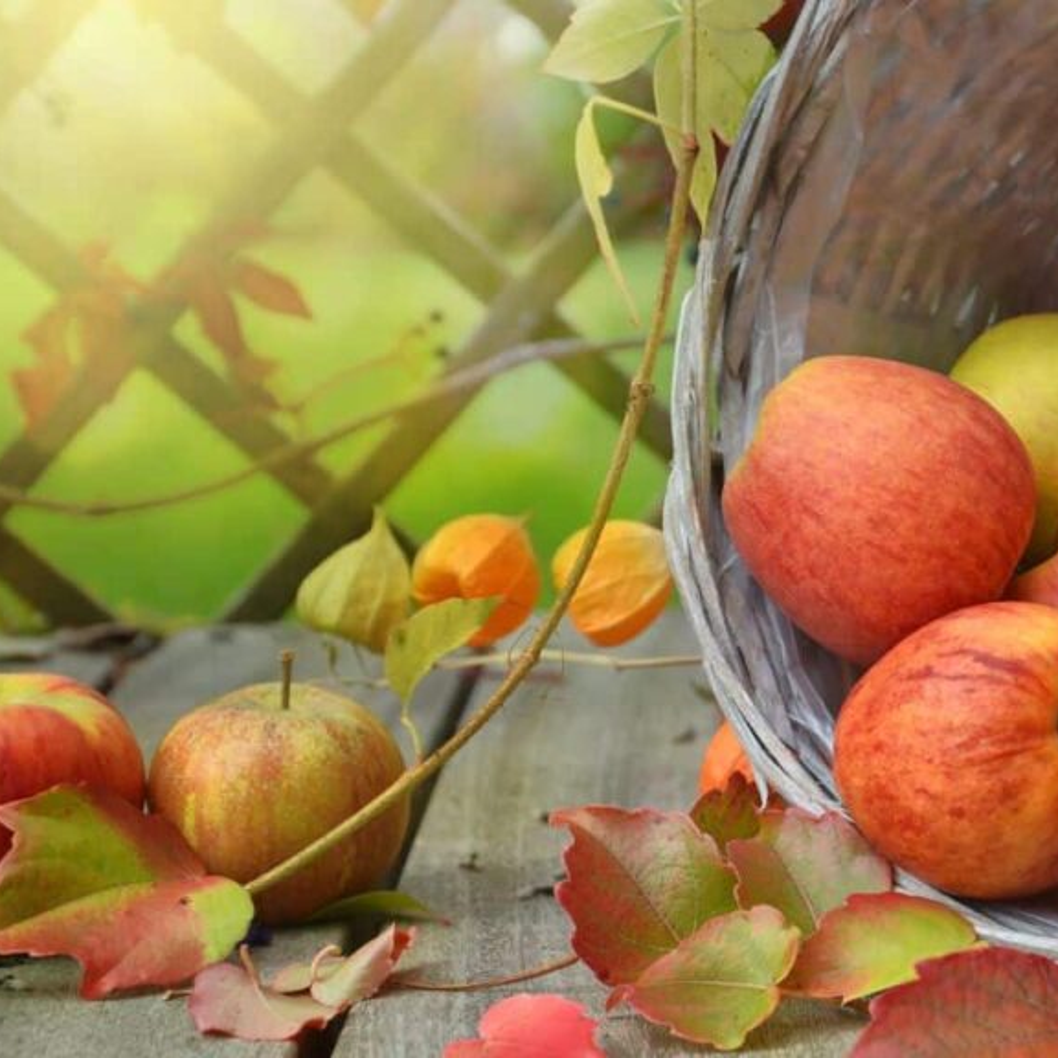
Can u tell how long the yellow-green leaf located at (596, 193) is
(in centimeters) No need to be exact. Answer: 6 cm.
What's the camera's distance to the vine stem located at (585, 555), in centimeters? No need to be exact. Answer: 75 cm.
